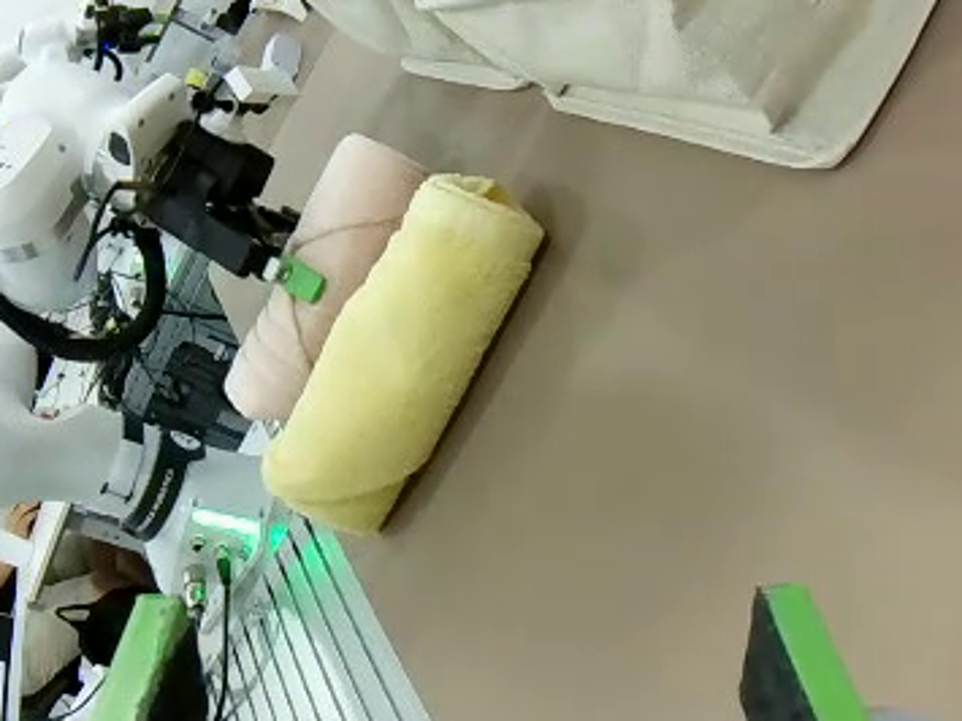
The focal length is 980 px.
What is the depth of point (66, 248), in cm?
73.6
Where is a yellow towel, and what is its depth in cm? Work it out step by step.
Position in the image: (407, 345)
Edges: (339, 315), (465, 384)
Size in pixels = √((465 − 339)² + (384 − 315)²) = 144 px
Actual size ≈ 8.4 cm
Distance = focal length × actual size / size in pixels = 980 × 8.4 / 144 = 57.2 cm
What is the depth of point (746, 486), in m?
0.378
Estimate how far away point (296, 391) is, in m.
0.695
